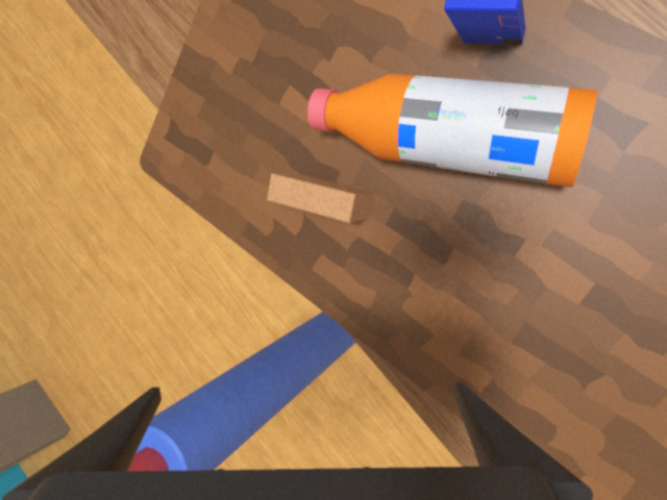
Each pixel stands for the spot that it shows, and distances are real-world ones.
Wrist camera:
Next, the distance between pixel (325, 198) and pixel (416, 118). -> Approximately 3.5 inches.
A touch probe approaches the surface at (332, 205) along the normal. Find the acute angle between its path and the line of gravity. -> Approximately 0 deg.
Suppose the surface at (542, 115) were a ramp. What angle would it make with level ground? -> Approximately 18 deg.
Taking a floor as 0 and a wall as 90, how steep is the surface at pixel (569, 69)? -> Approximately 0 deg.
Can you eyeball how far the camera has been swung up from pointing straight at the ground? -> Approximately 25 deg.
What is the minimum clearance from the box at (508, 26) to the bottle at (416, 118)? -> Approximately 1.1 inches.
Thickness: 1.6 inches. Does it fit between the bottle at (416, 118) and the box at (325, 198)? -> No.
